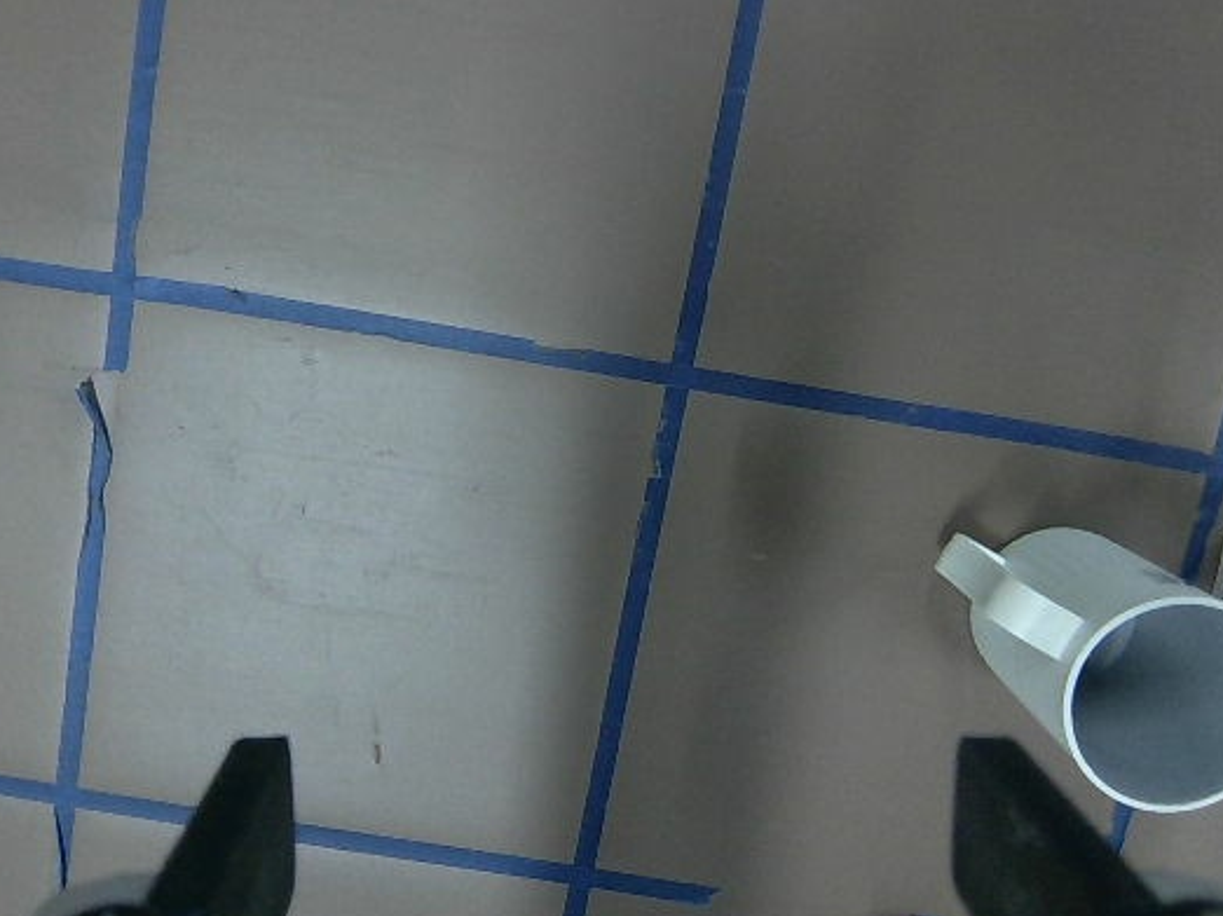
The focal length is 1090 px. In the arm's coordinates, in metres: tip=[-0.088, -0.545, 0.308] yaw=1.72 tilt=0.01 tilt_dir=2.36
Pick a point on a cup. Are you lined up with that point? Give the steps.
Cup: pixel (1142, 673)
Where the gripper would land: (559, 429)
Offset right in the picture ~ 0.245 m
Offset up in the picture ~ -0.106 m
Picture right, in the arm's axes = (cos(yaw), sin(yaw)) = (cos(1.72), sin(1.72)) = (-0.149, 0.989)
Picture up, in the arm's axes = (-sin(yaw), cos(yaw)) = (-0.989, -0.149)
Move = offset right * picture right + offset up * picture up = 0.245 * (-0.149, 0.989) + (-0.106) * (-0.989, -0.149) = (0.068, 0.258) m
New position = tip + move = (-0.088, -0.545) + (0.068, 0.258) = (-0.020, -0.287) m
Distance to move = sqrt(0.068**2 + 0.258**2) = 0.267 m
Lined up (within 0.02 m)? 0.267 >= 0.02, so no
